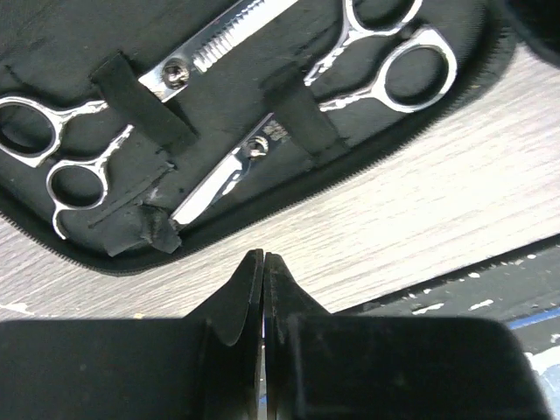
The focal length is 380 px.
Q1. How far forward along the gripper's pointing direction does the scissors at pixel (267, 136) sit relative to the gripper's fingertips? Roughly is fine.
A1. 0.04 m.

